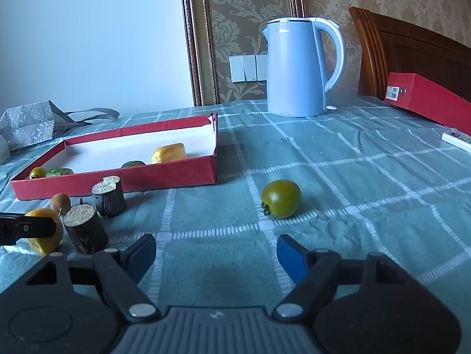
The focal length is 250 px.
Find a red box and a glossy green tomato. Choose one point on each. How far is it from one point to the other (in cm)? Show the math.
Red box: at (417, 95), depth ≈ 43.4 cm
Glossy green tomato: at (280, 197), depth ≈ 20.7 cm
Offset across the image ≈ 47.7 cm
Depth offset = 43.4 - 20.7 = 22.7 cm
Total distance = √(offset across the image² + depth offset²) = √(47.7² + 22.7²) = 52.8 cm
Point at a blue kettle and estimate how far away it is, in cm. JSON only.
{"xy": [297, 84], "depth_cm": 51.1}
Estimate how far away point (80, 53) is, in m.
0.748
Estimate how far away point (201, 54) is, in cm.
74.0
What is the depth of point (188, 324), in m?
0.052
